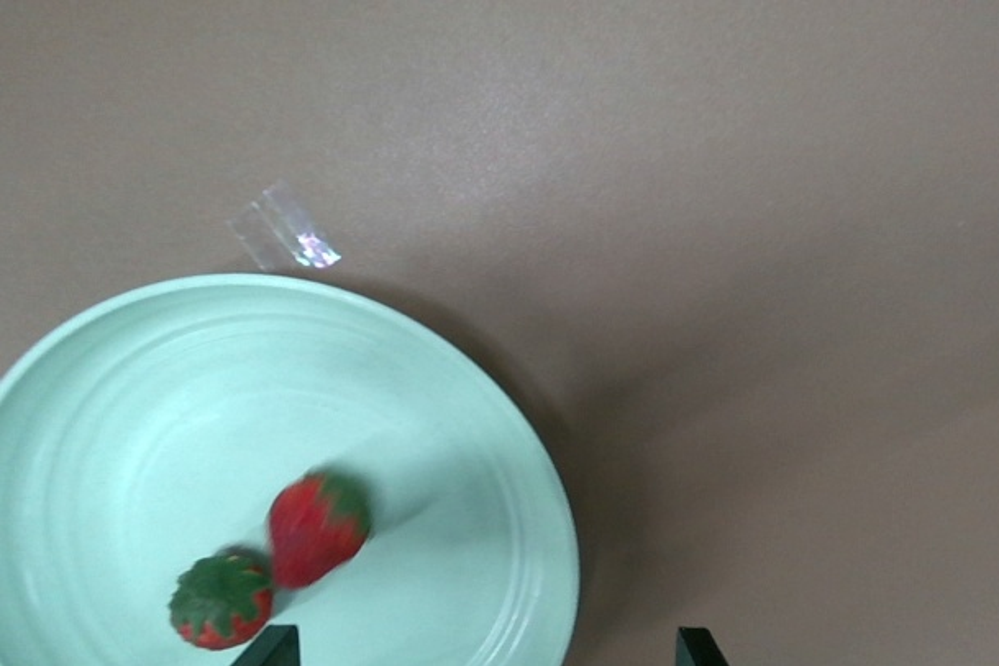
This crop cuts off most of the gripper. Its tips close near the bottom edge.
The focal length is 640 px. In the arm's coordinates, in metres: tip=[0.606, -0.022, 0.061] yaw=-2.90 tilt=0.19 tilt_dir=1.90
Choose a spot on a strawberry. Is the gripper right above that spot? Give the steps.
Strawberry: pixel (319, 515)
Going straight down, the gripper lands at: (497, 534)
Error right in the image ≈ -0.058 m
Error up in the image ≈ 0.012 m
Image right, in the arm's axes = (cos(yaw), sin(yaw)) = (cos(-2.90), sin(-2.90)) = (-0.971, -0.239)
Image up, in the arm's axes = (-sin(yaw), cos(yaw)) = (0.239, -0.971)
Move = error right * image right + error up * image up = -0.058 * (-0.971, -0.239) + 0.012 * (0.239, -0.971) = (0.059, 0.002) m
Target = tip + move = (0.606, -0.022) + (0.059, 0.002) = (0.665, -0.020) m
Distance to move = sqrt(0.059^2 + 0.002^2) = 0.059 m
Lined up (within 0.02 m)? 0.059 >= 0.02, so no
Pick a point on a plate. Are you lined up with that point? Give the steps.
Plate: pixel (161, 414)
Going straight down, the gripper lands at: (497, 534)
Error right in the image ≈ -0.110 m
Error up in the image ≈ 0.046 m
Image right, in the arm's axes = (cos(yaw), sin(yaw)) = (cos(-2.90), sin(-2.90)) = (-0.971, -0.239)
Image up, in the arm's axes = (-sin(yaw), cos(yaw)) = (0.239, -0.971)
Move = error right * image right + error up * image up = -0.110 * (-0.971, -0.239) + 0.046 * (0.239, -0.971) = (0.118, -0.018) m
Target = tip + move = (0.606, -0.022) + (0.118, -0.018) = (0.724, -0.040) m
Distance to move = sqrt(0.118^2 + (-0.018)^2) = 0.119 m
Lined up (within 0.02 m)? 0.119 >= 0.02, so no
